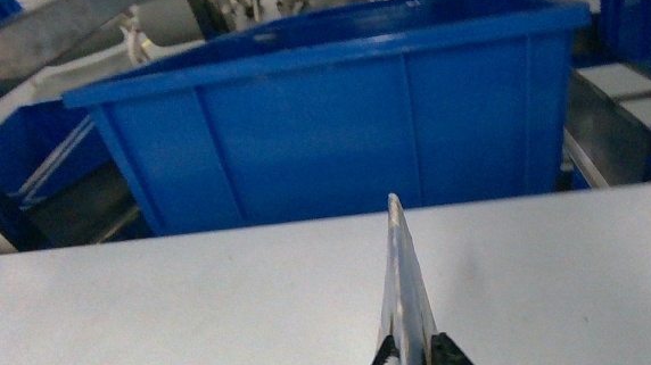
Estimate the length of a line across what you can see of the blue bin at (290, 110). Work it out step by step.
True size ≈ 43.0 cm
Endpoints: (103, 132), (567, 80)
Apparent size = √((567 − 103)² + (132 − 80)²) = 467 px
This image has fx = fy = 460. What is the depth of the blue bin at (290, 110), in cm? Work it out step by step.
Depth = focal length × true size / apparent size = 460 × 43.0 / 467 = 42.4 cm
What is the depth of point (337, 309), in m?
0.322
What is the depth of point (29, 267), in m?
0.436
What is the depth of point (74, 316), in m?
0.375
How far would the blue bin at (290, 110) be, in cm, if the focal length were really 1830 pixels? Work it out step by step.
Depth = focal length × true size / apparent size = 1830 × 43.0 / 467 = 168.5 cm
